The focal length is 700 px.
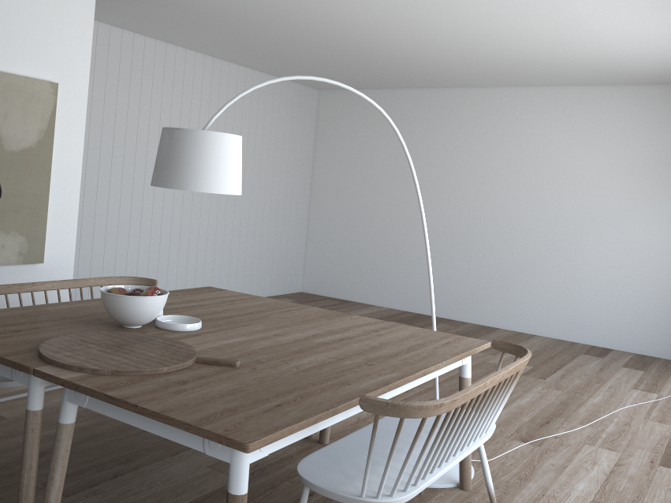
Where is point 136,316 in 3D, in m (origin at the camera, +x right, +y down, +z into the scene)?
(-0.88, 0.29, 3.04)

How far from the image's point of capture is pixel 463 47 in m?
6.37

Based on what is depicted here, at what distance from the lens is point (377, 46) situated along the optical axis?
6.55 m

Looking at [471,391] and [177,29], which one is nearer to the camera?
[471,391]

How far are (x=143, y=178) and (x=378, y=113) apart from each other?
11.6ft

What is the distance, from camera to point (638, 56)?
20.6 feet

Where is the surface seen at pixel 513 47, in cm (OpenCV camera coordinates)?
(157, -181, 624)

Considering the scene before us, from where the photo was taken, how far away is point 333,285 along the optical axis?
961cm

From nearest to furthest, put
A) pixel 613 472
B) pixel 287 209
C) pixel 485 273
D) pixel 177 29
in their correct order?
1. pixel 613 472
2. pixel 177 29
3. pixel 485 273
4. pixel 287 209

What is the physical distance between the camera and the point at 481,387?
2.58 meters

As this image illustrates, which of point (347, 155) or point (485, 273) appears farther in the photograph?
point (347, 155)

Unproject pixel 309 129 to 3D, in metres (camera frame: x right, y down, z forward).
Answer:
(-0.36, -1.68, 9.53)

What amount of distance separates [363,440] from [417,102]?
6655 millimetres

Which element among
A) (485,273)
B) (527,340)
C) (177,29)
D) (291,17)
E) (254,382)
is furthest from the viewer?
(485,273)

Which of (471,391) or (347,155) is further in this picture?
(347,155)

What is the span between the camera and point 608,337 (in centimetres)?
793

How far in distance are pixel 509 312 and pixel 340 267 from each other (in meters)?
2.30

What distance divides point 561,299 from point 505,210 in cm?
117

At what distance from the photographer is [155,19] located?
19.5 feet

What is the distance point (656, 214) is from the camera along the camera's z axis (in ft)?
25.1

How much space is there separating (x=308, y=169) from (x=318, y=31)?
145 inches

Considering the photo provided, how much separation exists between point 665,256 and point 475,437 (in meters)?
5.45

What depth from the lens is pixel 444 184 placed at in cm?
877
